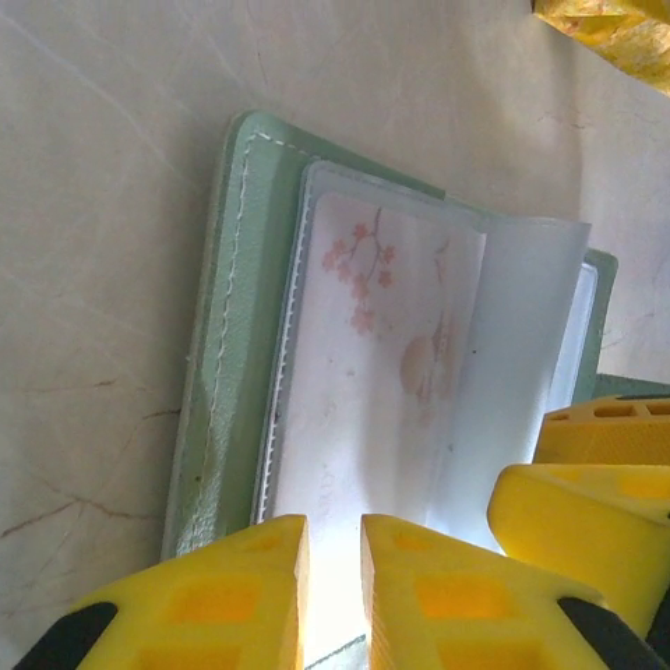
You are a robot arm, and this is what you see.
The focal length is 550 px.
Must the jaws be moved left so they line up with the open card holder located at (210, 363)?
yes
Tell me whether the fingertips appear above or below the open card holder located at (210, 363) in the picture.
below
